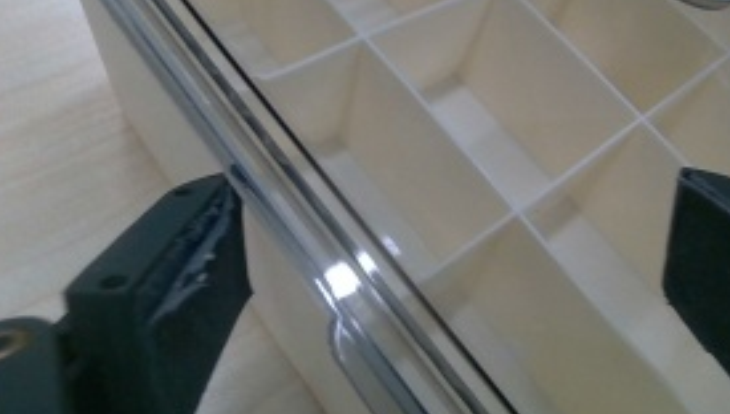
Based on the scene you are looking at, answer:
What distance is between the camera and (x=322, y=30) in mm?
170

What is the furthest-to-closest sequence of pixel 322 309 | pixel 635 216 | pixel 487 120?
1. pixel 487 120
2. pixel 635 216
3. pixel 322 309

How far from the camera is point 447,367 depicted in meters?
0.08

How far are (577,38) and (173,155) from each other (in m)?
0.17

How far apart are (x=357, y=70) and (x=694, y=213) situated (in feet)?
0.34

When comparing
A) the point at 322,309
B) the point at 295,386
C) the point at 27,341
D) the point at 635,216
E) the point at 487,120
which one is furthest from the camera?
the point at 487,120

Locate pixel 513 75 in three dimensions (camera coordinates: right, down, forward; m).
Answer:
(0.052, -0.046, 0.196)

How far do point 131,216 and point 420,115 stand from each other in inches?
3.50

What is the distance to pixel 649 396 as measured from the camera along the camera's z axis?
133mm

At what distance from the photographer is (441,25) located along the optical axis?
0.590 ft

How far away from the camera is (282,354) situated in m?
0.16

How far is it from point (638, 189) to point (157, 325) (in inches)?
6.14

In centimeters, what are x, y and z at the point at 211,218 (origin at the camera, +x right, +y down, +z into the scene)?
(-2.2, 0.2, 8.4)

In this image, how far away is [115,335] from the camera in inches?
2.53

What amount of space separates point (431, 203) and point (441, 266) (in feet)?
0.13

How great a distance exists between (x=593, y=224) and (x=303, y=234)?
140 mm

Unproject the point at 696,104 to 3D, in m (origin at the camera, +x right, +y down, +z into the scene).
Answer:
(0.124, -0.038, 0.206)

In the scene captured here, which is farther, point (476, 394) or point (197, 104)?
point (197, 104)

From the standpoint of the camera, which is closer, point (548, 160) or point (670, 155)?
point (670, 155)

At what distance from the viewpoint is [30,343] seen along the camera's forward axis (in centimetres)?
6.4

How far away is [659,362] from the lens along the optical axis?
0.18m

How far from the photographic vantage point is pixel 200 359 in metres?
0.08

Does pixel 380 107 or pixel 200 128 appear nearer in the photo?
pixel 200 128
